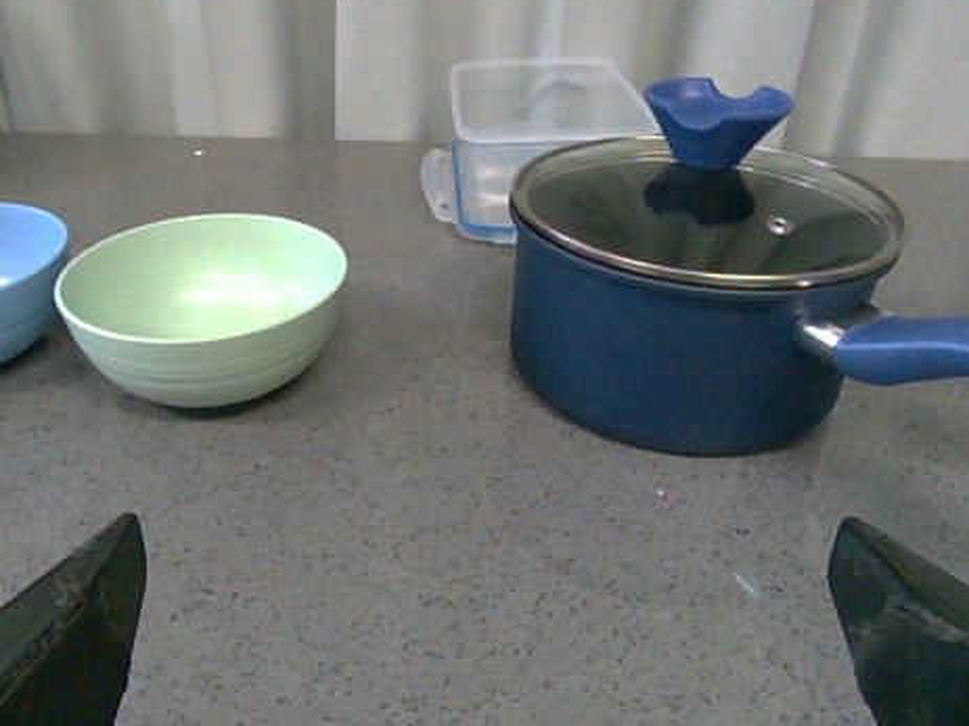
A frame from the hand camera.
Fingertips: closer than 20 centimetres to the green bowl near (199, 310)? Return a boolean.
False

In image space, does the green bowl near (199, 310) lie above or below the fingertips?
Above

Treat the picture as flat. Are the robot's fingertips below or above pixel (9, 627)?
Above

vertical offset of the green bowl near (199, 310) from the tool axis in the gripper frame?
Down: 13.5 centimetres

